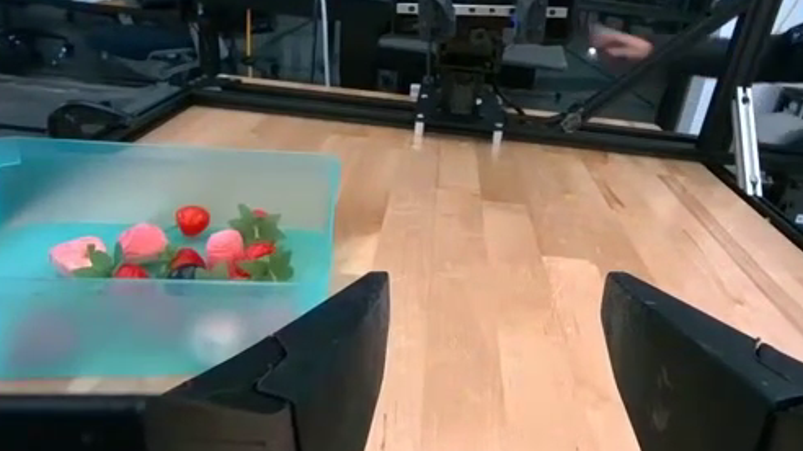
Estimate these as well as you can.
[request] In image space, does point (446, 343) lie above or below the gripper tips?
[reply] below
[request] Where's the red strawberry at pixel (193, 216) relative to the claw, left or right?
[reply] left
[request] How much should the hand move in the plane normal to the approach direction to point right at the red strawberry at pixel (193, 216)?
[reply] left: 22.1 cm, then down: 10.2 cm
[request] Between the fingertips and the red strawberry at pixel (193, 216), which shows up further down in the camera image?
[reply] the fingertips
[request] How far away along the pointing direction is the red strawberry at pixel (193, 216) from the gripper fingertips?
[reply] 30.3 cm
